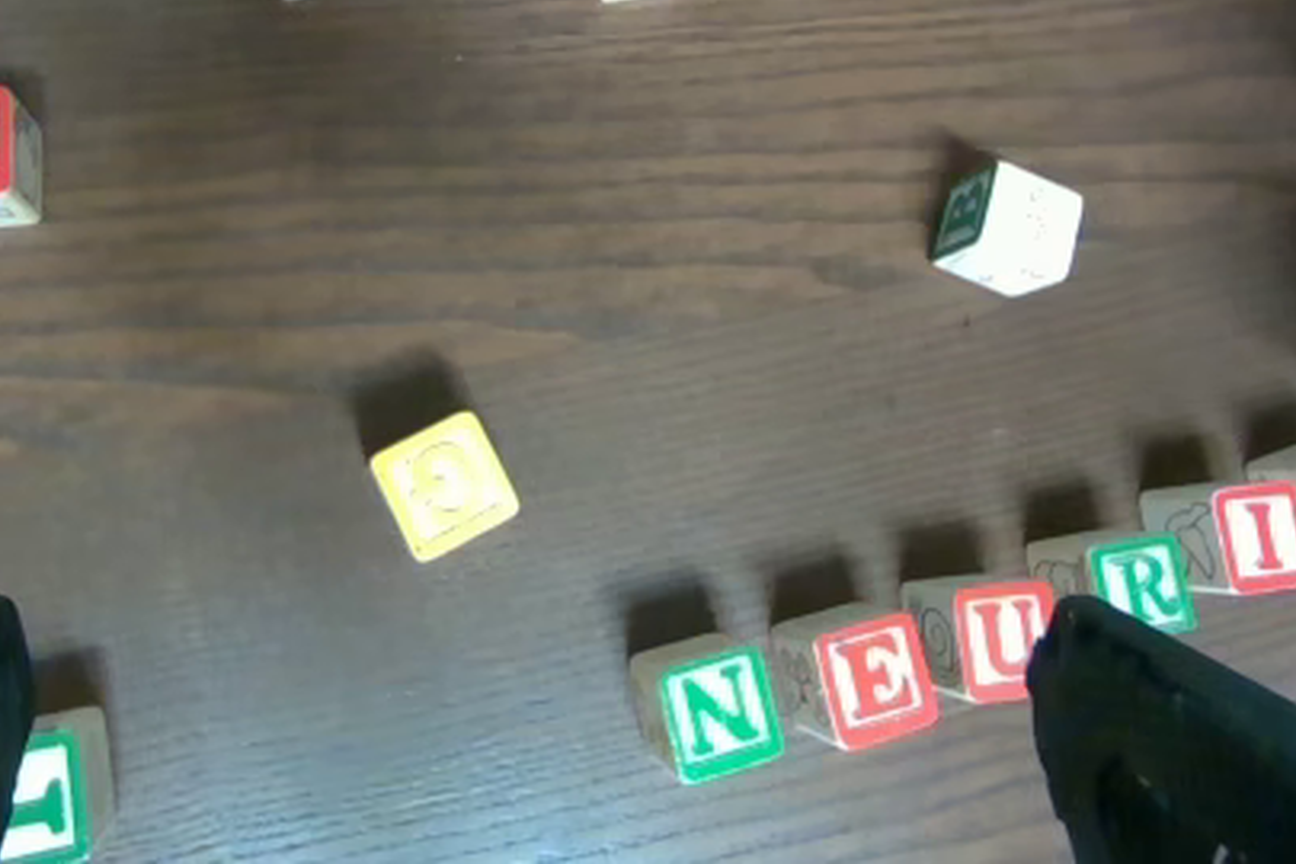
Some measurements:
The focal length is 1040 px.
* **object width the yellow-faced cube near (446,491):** 3.0 cm
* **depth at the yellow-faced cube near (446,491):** 27.1 cm
